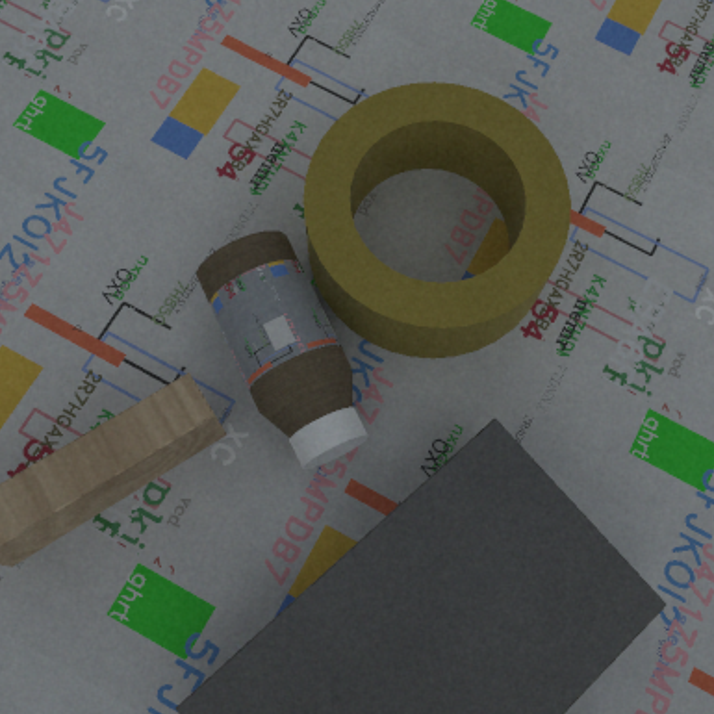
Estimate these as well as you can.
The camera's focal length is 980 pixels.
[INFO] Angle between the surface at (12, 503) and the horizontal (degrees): 0 degrees
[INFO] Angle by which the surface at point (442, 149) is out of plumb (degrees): 0 degrees
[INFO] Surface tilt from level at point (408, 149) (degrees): 90 degrees
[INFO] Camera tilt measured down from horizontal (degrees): 75 degrees
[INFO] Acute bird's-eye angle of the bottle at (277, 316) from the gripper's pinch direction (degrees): 61 degrees
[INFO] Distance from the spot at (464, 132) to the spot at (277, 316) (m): 0.12 m
